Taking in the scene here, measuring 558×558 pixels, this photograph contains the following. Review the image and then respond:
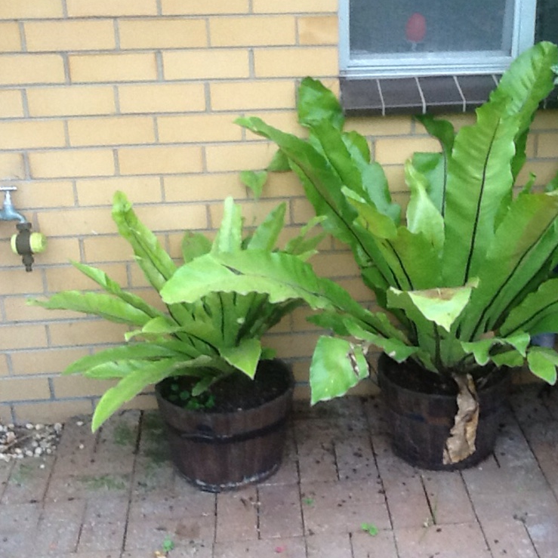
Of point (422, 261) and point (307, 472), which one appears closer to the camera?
point (422, 261)

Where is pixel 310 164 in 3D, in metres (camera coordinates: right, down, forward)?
(0.09, -0.33, 2.07)

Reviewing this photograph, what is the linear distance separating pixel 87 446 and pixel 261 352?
29.8 inches

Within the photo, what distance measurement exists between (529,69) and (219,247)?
1096mm

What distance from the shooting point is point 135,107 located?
2.28 meters

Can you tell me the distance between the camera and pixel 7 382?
256cm

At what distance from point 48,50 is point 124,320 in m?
0.89

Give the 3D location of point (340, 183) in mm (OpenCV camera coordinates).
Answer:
(183, -282, 2103)

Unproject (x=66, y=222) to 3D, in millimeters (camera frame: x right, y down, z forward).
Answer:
(-715, -191, 2390)

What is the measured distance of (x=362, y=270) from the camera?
7.22ft

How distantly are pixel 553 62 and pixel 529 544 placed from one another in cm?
141

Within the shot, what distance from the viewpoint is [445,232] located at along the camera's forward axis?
198 cm

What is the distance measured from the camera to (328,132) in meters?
1.98

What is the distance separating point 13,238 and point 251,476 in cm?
108

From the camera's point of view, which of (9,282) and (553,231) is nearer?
(553,231)

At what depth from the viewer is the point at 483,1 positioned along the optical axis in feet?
7.90

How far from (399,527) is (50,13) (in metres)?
1.86

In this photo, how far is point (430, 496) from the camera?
7.10ft

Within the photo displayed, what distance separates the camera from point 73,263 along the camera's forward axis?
2.06m

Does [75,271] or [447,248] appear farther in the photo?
[75,271]

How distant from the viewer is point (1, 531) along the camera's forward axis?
209 cm
